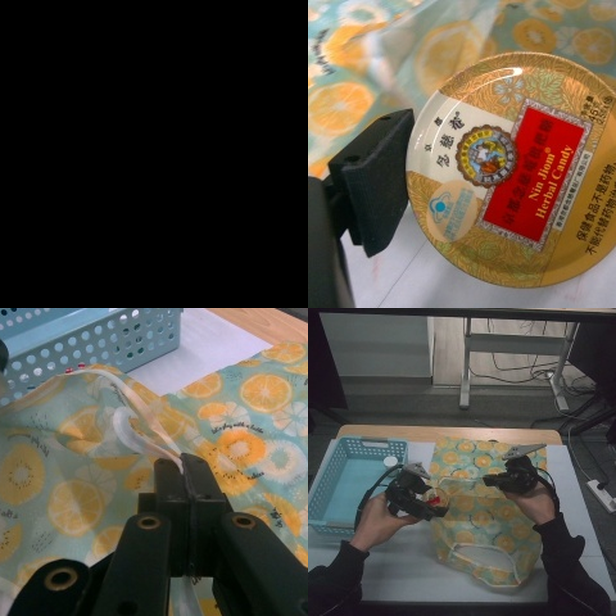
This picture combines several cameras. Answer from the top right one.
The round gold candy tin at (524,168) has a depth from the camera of 7.4 cm.
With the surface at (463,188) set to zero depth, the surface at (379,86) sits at 17.4 cm.
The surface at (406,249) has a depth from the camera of 20.6 cm.
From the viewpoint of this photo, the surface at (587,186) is 7.2 cm away.
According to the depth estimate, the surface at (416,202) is 7.9 cm from the camera.
